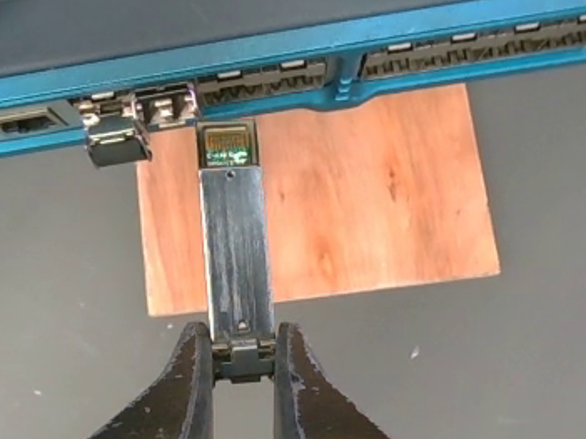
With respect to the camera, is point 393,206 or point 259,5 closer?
point 259,5

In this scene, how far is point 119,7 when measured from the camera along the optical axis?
0.426 feet

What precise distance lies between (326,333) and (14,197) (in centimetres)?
22.4

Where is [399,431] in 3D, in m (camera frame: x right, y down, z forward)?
(0.066, 0.131, 0.401)

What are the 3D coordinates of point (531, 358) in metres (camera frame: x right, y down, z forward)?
(0.149, 0.087, 0.411)

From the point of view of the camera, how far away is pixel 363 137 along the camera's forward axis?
430 millimetres

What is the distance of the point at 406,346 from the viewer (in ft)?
1.349

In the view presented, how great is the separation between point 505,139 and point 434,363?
0.154 meters

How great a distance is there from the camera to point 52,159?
0.433 meters

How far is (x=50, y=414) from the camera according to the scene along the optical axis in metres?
0.399

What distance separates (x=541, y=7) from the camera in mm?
130

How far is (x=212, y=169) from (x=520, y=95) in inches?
14.17

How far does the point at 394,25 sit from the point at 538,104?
13.69 inches

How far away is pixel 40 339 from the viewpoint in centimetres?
40.9

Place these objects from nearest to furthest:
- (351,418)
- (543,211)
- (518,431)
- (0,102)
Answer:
(351,418) → (0,102) → (518,431) → (543,211)

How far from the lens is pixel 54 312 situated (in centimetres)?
41.2

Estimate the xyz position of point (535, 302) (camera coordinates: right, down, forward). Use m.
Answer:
(0.153, 0.053, 0.418)

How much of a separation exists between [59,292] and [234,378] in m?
0.338

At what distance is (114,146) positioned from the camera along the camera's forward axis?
0.151m

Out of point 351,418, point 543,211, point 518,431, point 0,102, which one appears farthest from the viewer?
point 543,211

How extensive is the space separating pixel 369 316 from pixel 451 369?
60 millimetres

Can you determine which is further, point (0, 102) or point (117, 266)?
point (117, 266)

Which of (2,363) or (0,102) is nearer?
(0,102)
